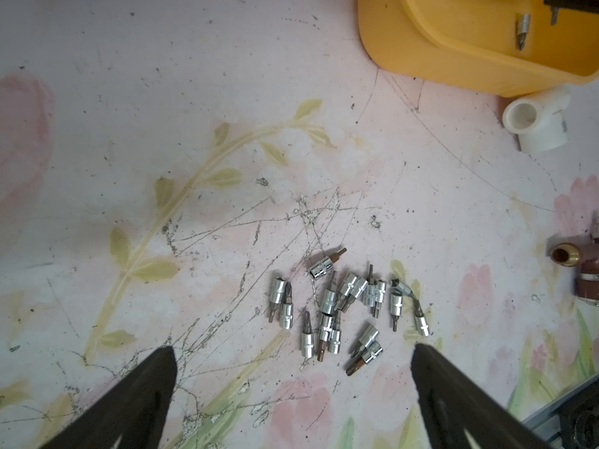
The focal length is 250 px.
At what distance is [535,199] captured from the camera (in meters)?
0.311

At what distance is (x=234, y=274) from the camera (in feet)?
0.639

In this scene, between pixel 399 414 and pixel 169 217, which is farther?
pixel 399 414

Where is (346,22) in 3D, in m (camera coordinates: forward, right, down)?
(0.217, 0.040, -0.164)

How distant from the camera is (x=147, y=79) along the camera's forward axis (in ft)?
0.554

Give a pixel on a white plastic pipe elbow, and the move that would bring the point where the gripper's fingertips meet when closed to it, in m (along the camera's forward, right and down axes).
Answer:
(537, 124), offset (0.160, 0.240, -0.143)

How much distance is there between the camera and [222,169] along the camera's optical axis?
188mm

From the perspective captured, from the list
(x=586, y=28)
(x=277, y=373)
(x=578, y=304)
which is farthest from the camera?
(x=578, y=304)

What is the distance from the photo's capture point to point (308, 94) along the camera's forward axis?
0.683ft

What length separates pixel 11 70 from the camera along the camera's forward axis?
5.69 inches

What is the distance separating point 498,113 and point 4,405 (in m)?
0.477

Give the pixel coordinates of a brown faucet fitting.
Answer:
(596, 272)

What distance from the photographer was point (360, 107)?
225 mm

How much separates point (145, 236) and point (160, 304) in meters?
0.046

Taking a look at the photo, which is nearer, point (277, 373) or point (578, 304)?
point (277, 373)

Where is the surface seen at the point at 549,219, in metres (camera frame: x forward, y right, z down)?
(0.321, 0.310, -0.006)

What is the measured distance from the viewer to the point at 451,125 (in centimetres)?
26.1

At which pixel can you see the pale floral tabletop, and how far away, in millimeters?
[95, 156], 161 millimeters

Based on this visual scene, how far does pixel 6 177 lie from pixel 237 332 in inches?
6.82

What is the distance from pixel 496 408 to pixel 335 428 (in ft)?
0.687
